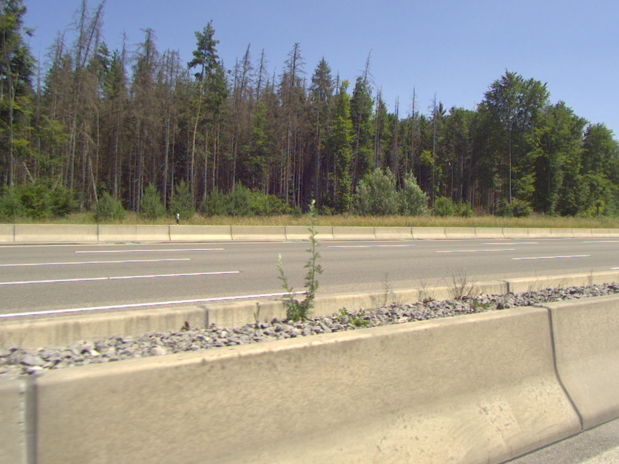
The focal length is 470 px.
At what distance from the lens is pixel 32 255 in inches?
555

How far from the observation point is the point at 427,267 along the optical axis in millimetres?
14105

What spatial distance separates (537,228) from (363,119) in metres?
38.9

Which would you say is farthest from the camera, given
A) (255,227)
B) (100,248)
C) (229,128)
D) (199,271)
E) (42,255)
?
(229,128)

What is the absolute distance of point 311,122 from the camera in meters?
73.8

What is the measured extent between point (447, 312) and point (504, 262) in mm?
13277

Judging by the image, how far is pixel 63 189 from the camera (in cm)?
4226

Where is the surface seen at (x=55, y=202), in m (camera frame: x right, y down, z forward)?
(-22.83, -2.53, 40.91)

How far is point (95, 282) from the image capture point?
31.0ft

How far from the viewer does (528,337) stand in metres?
3.60

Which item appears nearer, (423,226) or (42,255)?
(42,255)

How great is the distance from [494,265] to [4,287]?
43.2ft

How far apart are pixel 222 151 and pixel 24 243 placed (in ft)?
195

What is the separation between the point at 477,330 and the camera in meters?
3.31

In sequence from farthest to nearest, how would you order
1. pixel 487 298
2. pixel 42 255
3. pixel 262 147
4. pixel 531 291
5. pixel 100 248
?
pixel 262 147 → pixel 100 248 → pixel 42 255 → pixel 531 291 → pixel 487 298

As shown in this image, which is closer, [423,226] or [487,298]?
[487,298]

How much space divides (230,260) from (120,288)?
5.87 metres

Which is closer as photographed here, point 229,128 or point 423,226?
point 423,226

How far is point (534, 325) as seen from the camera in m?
3.69

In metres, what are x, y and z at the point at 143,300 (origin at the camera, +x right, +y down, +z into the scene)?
(-2.79, 1.10, 7.80)

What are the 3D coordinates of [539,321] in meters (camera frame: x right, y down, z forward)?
(1.71, 0.64, 3.70)

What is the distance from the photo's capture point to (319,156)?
69854 mm

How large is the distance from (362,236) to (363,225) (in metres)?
1.22
